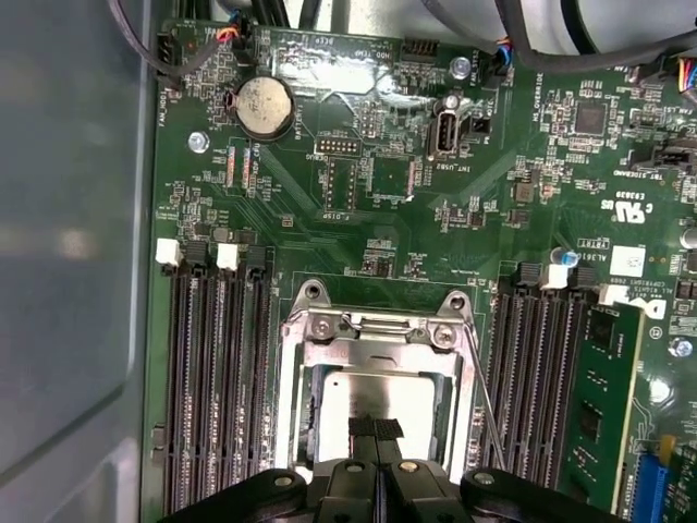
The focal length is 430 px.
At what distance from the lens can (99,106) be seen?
0.418 ft

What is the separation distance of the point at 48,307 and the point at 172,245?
43 mm

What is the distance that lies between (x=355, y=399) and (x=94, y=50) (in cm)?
14.1

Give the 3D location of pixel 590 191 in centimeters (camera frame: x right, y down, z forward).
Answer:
(9.4, -2.9, 16.5)

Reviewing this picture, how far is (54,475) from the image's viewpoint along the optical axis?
0.119 meters

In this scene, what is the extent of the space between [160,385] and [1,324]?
0.260 feet

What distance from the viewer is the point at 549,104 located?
0.162 m

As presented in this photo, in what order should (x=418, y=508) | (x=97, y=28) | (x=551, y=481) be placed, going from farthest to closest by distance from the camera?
(x=551, y=481) → (x=97, y=28) → (x=418, y=508)

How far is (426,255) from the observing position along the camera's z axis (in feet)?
0.544

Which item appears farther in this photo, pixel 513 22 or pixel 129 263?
pixel 129 263

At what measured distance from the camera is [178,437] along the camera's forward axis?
6.59 inches

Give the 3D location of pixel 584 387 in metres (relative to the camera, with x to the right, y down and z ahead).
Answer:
(0.089, 0.045, 0.160)

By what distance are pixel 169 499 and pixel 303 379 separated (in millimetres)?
73

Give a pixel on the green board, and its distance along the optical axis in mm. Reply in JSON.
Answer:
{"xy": [361, 163], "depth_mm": 162}

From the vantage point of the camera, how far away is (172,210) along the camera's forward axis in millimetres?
162

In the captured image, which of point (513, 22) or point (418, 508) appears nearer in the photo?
point (418, 508)

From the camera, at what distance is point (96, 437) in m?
0.139

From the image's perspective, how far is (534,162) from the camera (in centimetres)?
16.4

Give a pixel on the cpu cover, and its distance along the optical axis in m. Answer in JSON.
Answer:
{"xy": [376, 332], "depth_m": 0.162}
